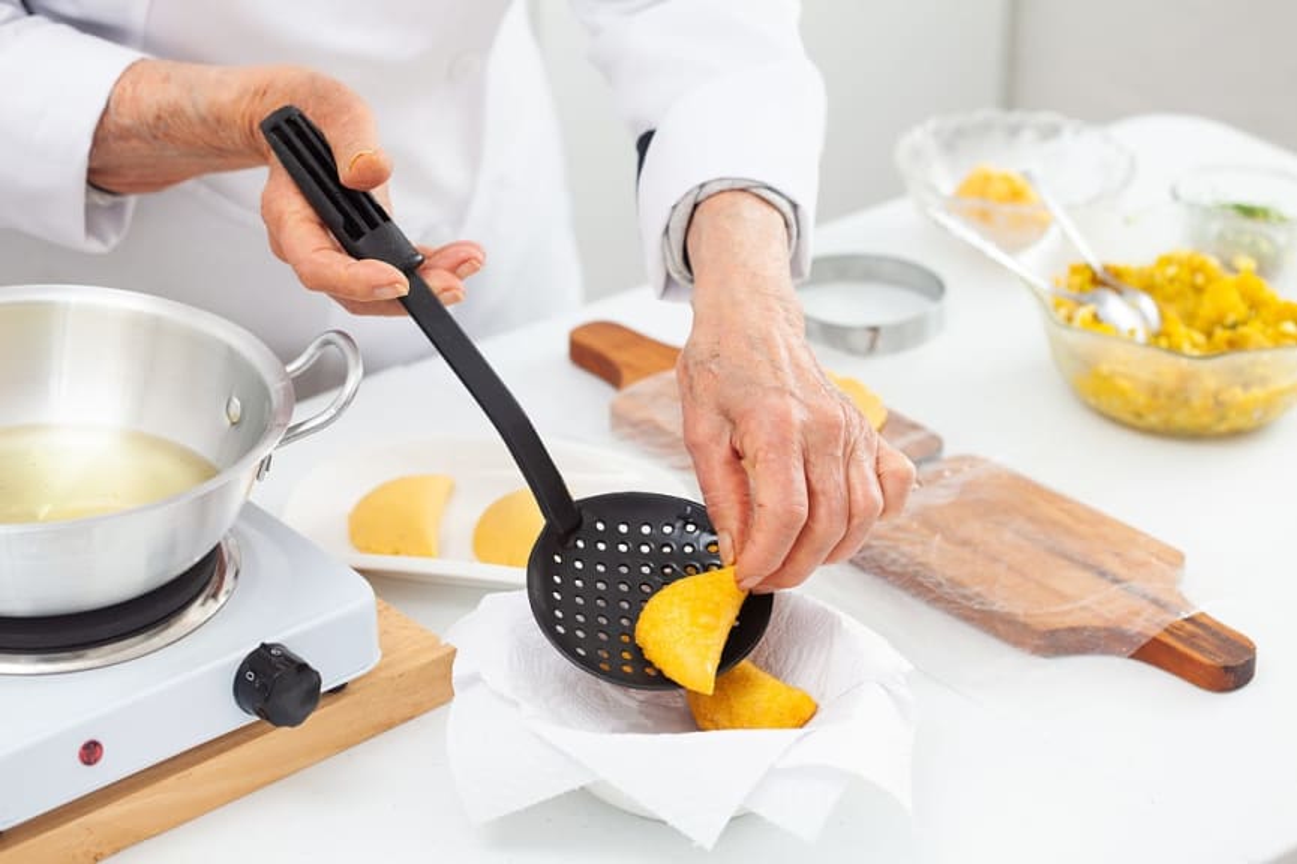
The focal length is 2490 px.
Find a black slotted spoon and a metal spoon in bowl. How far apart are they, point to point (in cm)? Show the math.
Black slotted spoon: pixel (572, 537), depth ≈ 114.4 cm
Metal spoon in bowl: pixel (1042, 287), depth ≈ 142.5 cm
Difference across the image ≈ 29.2 cm
Depth difference = 142.5 - 114.4 = 28.1 cm
Total distance = √(difference across the image² + depth difference²) = √(29.2² + 28.1²) = 40.5 cm
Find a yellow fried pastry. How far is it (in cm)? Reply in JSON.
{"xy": [751, 702], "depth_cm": 108.2}
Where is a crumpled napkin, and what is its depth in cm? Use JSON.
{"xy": [658, 735], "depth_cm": 104.9}
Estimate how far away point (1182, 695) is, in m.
1.167
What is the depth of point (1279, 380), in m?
1.350
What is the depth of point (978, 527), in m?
1.268
